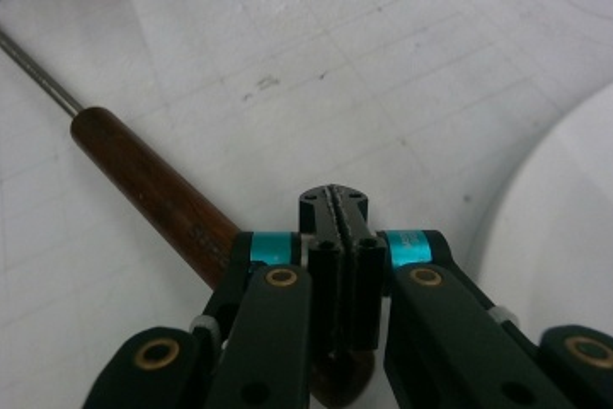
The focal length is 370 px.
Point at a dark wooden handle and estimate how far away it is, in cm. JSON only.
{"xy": [184, 217], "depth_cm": 11.3}
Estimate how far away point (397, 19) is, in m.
0.15
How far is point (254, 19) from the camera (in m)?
0.16
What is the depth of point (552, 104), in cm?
11.9
